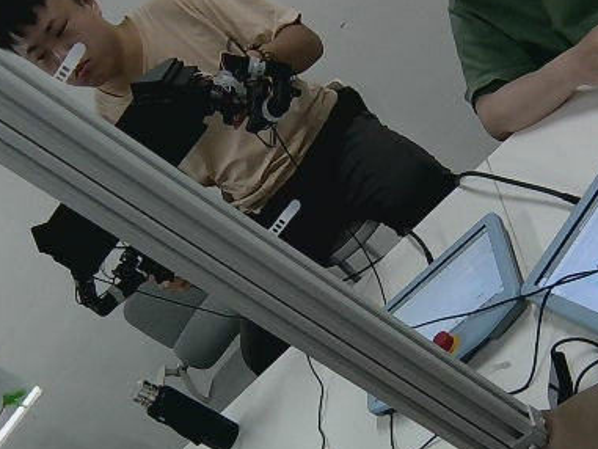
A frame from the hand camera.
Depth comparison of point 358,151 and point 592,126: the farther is point 358,151.
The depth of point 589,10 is 120 cm.
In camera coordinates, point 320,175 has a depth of 166 cm.
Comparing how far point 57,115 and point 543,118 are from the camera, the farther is point 543,118.
